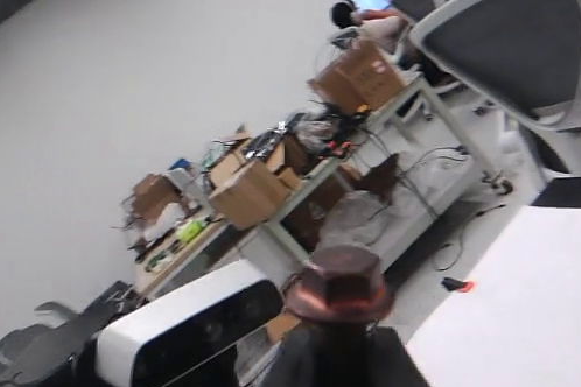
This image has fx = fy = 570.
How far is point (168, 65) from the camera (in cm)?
312.7
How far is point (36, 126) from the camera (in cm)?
284.0
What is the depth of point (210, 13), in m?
3.230
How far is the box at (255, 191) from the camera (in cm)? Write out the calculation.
Actual size ≈ 24.6 cm
Edges: (227, 217), (274, 175)
Apparent size = sqrt((274 - 227)^2 + (217 - 175)^2) = 63 px
Depth = focal length * actual size / apparent size = 570 * 24.6 / 63 = 222.6 cm
